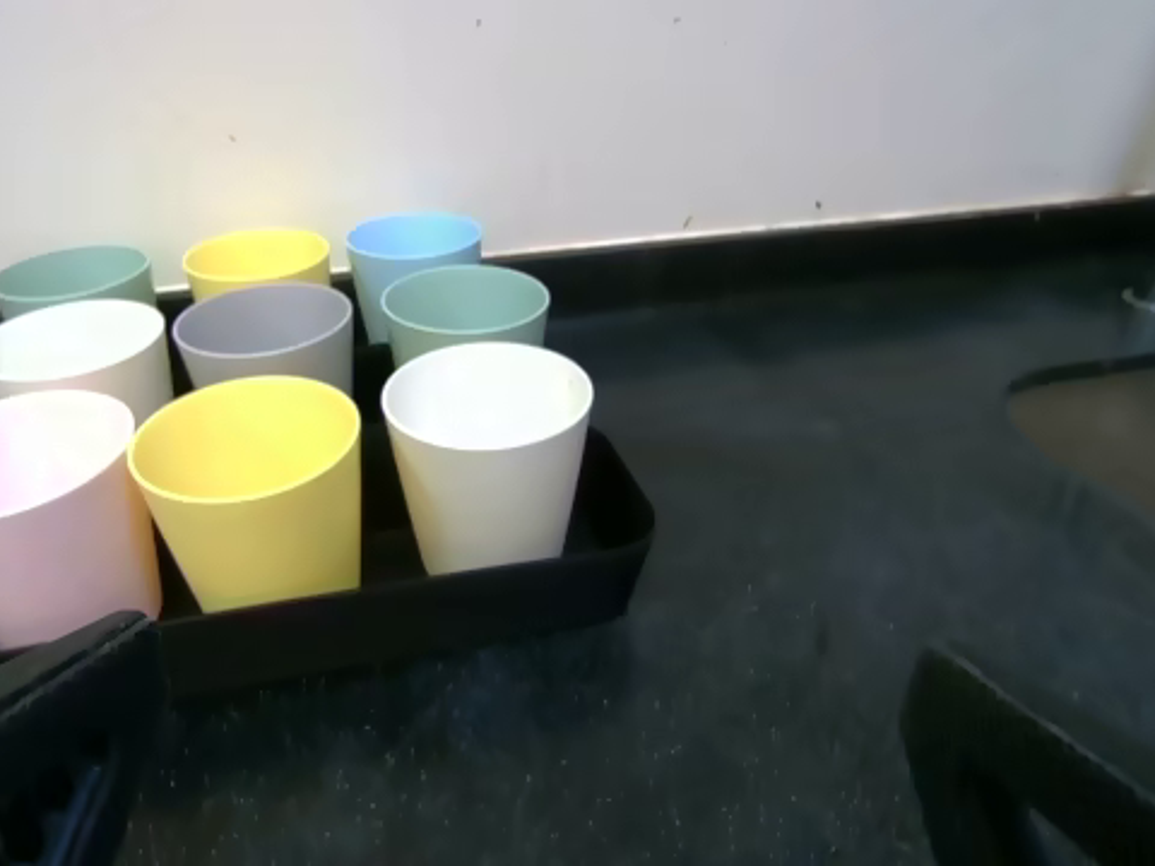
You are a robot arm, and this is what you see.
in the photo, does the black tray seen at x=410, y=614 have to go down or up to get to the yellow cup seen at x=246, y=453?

up

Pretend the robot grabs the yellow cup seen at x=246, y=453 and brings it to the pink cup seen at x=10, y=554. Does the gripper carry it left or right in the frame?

left

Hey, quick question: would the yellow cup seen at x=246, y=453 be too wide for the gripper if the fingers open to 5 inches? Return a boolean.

False

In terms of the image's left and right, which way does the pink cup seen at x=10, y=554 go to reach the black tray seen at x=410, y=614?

right

